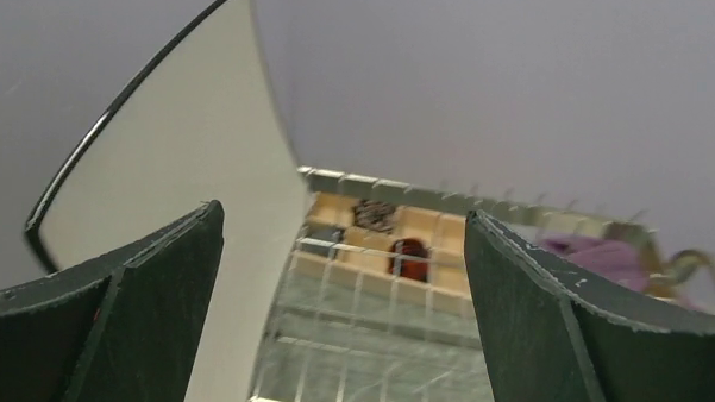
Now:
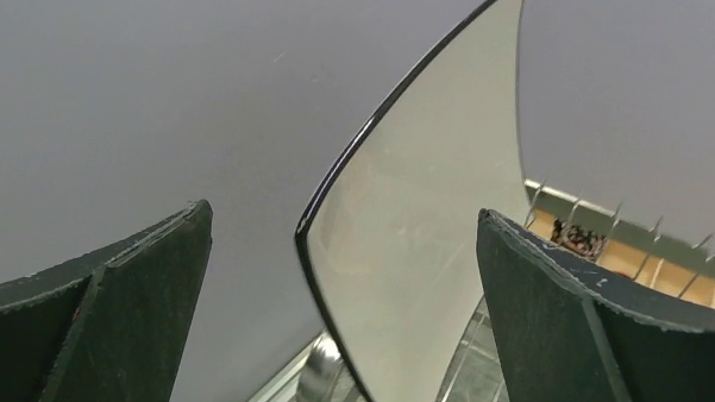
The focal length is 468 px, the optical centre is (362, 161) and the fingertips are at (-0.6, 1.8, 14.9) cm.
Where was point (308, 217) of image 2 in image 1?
[36, 217]
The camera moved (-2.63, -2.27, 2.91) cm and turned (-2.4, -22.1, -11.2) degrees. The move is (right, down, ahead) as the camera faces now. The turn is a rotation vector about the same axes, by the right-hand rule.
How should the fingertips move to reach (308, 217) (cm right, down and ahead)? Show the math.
In image 1: (36, 217)
Lens distortion: small
Corrected for the turn = (36, 217) rotated by (2.4, 22.1, 11.2) degrees = (254, 152)
Shift in y = 152 - 217 = -65 px
Pixels from centre = 152 - 161 = -9 px
Depth = (focal length · move down - pixels from centre · move ahead) / shift = (468 · (-2.27) - (-9) · 2.91) / (-65) = (-1062.36 - (-26.19)) / (-65) = -1036.17 / (-65) = 15.9 cm
Right of the camera = (x - centre x) · depth / focal length = (308 - 362) · 15.9 / 468 = -1.8 cm
Down from the camera = (y - centre y) · depth / focal length = (217 - 161) · 15.9 / 468 = 1.9 cm
From the fingertips = (right, down, depth) - fingertips = (-1.8, 1.9, 15.9) - (-0.6, 1.8, 14.9) = (-1.2, 0.1, 1.0) cm
Would closing now pinch that exact spot? yes
